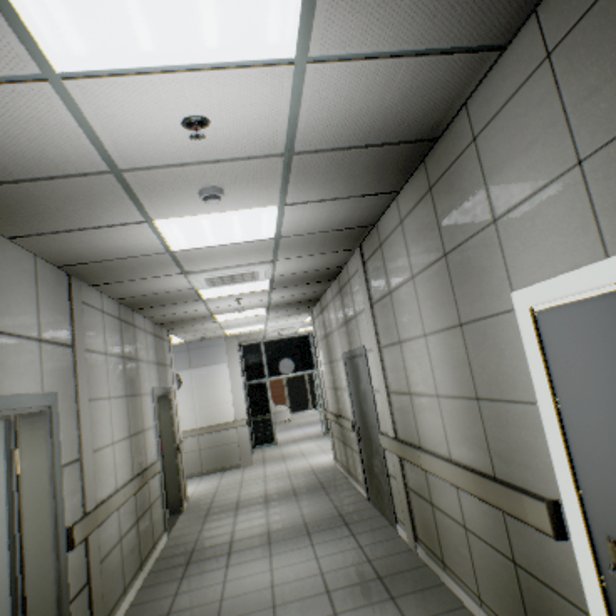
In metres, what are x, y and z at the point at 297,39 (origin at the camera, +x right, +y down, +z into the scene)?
(-0.04, -1.10, 2.07)

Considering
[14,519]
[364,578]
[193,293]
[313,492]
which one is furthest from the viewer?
[313,492]

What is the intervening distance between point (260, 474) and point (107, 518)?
7.22 m

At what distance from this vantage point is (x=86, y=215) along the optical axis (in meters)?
3.77

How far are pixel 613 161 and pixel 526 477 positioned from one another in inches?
74.5

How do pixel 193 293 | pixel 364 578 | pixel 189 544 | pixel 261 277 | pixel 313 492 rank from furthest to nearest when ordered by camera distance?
pixel 313 492, pixel 189 544, pixel 193 293, pixel 261 277, pixel 364 578

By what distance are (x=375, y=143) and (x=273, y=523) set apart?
6466 mm

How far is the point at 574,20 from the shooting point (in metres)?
1.87

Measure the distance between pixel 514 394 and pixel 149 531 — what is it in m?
6.05

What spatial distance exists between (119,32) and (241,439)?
13.1 m

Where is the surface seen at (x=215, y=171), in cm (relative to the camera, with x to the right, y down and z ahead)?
(-57, -87, 333)

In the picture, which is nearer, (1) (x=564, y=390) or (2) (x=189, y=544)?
(1) (x=564, y=390)

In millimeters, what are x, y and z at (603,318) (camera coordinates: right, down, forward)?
(1172, 36, 2048)

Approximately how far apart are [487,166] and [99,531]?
4.86 metres

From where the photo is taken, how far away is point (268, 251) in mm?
5719

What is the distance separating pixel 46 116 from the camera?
2.42 meters

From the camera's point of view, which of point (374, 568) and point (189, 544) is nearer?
point (374, 568)

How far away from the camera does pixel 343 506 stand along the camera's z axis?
27.2ft

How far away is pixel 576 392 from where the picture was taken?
7.66ft

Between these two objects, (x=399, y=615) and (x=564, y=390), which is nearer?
(x=564, y=390)

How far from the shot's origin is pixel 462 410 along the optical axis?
3820mm

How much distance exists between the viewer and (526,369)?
110 inches

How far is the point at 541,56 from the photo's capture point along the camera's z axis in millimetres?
2116
